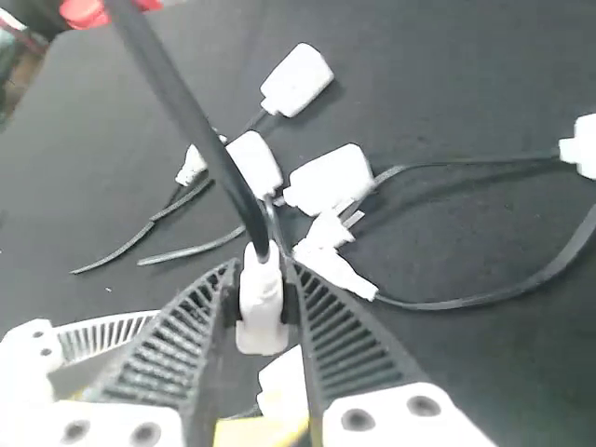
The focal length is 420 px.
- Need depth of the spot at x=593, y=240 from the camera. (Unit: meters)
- Around 0.204 meters.
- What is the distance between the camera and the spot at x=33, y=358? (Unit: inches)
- 7.0 inches, roughly.
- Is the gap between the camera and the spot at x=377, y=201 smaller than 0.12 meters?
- No.
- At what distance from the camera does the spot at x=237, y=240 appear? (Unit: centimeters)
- Somewhere near 31.1 centimeters.
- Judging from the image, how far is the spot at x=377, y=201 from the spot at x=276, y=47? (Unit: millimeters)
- approx 202 millimeters
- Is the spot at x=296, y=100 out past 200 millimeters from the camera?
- Yes.
